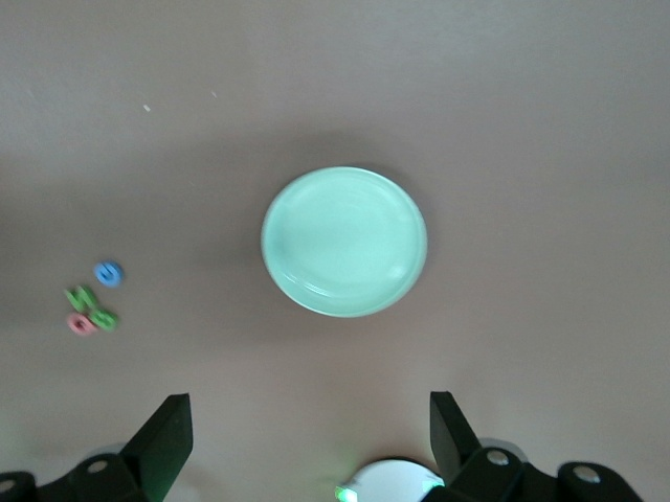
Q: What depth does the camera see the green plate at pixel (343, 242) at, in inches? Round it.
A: 20 in
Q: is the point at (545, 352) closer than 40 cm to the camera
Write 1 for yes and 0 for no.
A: 0
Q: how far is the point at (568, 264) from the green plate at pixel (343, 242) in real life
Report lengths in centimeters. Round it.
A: 30 cm
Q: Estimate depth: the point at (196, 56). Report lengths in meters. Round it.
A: 0.44 m
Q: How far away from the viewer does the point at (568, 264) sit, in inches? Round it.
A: 21 in
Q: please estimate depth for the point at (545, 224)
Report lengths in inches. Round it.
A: 20 in
